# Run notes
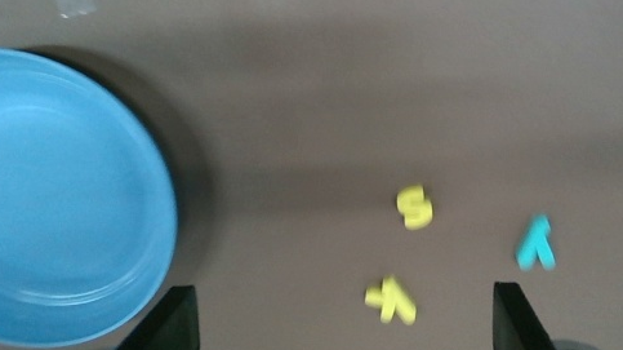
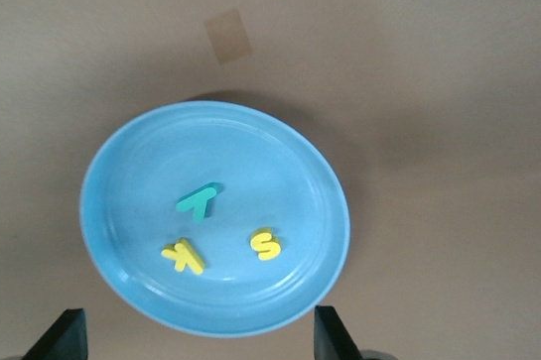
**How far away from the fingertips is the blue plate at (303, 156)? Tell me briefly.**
13.6 cm.

